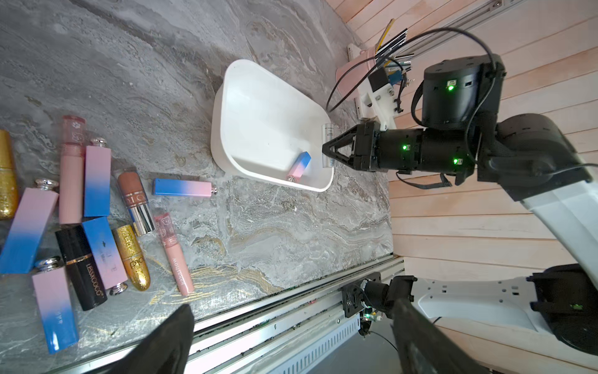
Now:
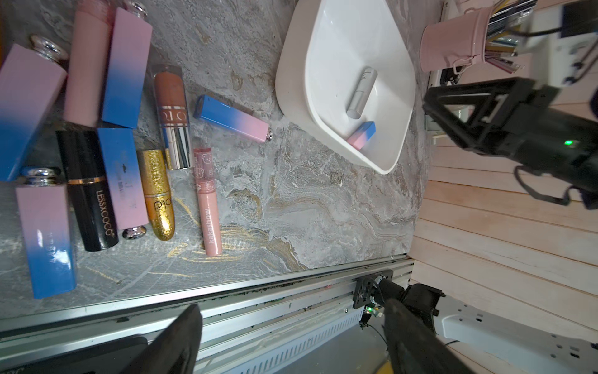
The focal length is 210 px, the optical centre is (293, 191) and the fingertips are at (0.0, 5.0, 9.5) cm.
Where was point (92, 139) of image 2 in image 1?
[79, 230]
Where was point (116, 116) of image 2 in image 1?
[94, 211]
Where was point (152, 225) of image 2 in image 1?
[131, 280]
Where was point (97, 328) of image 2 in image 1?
out of view
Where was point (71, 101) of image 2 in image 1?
[63, 210]
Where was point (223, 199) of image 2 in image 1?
[188, 248]
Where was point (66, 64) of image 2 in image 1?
[58, 188]
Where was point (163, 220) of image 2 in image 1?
[139, 275]
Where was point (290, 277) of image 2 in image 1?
[271, 301]
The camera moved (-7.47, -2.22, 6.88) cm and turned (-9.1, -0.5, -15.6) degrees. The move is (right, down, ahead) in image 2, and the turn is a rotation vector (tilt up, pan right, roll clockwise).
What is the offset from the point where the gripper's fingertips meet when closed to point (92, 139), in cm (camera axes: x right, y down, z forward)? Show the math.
In image 1: (79, 230)
Lens distortion: small
Without the rotation = (79, 230) rotated by (9.1, 0.5, 15.6) degrees = (84, 138)
Shift in x = 84 - 92 = -8 px, too small to triangulate
Depth by eye ≈ 14.0 cm
Right of the camera ≈ -13.5 cm
Down from the camera ≈ -3.3 cm
From the fingertips = (right, down, depth) - fingertips = (-13.5, -3.3, 14.0) - (0.0, 5.0, 9.5) = (-13.5, -8.3, 4.5) cm
Between the fingers? no
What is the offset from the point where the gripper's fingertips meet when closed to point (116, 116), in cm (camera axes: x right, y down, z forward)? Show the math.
In image 1: (94, 211)
Lens distortion: small
Without the rotation = (94, 211) rotated by (9.1, 0.5, 15.6) degrees = (100, 123)
Shift in x = 100 - 116 = -16 px
Pixels from centre = 100 - 293 = -193 px
Depth = (focal length * move right - pixels from centre * move ahead) / shift = (210 * (-7.47) - (-193) * 6.88) / (-16) = (-1568.7 - (-1327.84)) / (-16) = -240.86 / (-16) = 15.1 cm
Right of the camera ≈ -12.8 cm
Down from the camera ≈ -5.1 cm
From the fingertips = (right, down, depth) - fingertips = (-12.8, -5.1, 15.1) - (0.0, 5.0, 9.5) = (-12.8, -10.1, 5.6) cm
Between the fingers? no
